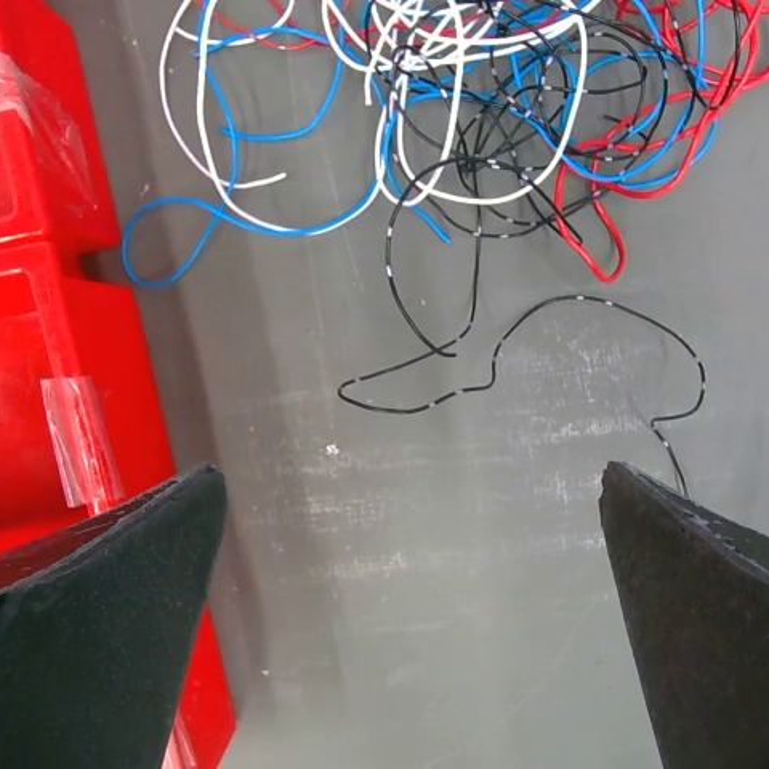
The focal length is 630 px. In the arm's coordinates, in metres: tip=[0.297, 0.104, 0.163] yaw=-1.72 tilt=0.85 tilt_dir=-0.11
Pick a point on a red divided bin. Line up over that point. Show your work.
Red divided bin: at (8, 159)
Spot straight below the gripper: (428, 424)
Offset right in the image ≈ -0.143 m
Offset up in the image ≈ 0.096 m
Image right, in the arm's axes = (cos(yaw), sin(yaw)) = (cos(-1.72), sin(-1.72)) = (-0.149, -0.989)
Image up, in the arm's axes = (-sin(yaw), cos(yaw)) = (0.989, -0.149)
Move = offset right * image right + offset up * image up = -0.143 * (-0.149, -0.989) + 0.096 * (0.989, -0.149) = (0.116, 0.127) m
New position = tip + move = (0.297, 0.104) + (0.116, 0.127) = (0.413, 0.231) m
Length of the move = sqrt(0.116^2 + 0.127^2) = 0.172 m
Lined up to begin with (within 0.02 m)? 0.172 >= 0.02, so no
